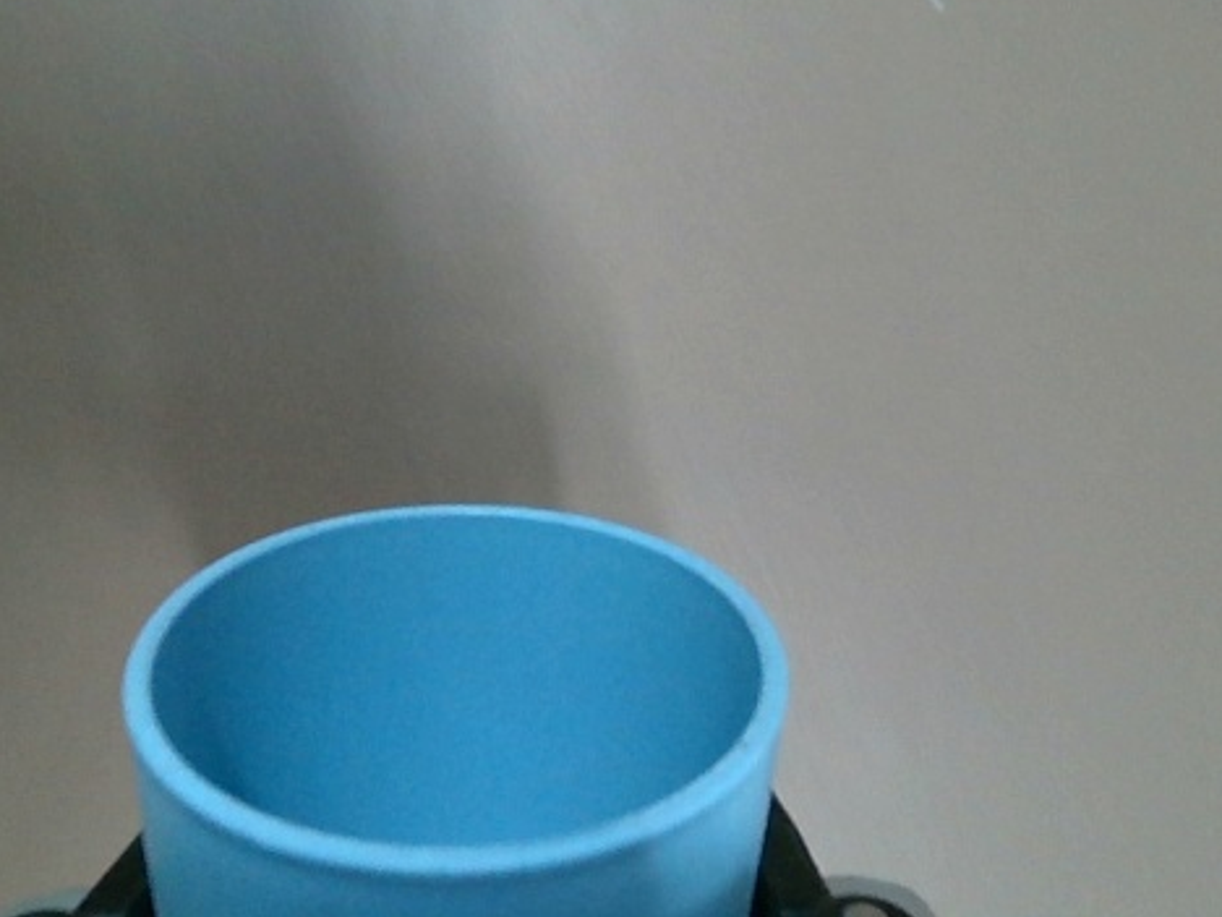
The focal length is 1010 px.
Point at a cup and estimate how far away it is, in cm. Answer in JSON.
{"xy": [453, 748], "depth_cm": 15.7}
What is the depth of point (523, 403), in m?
0.215
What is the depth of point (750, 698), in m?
0.123
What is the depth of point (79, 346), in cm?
20.9
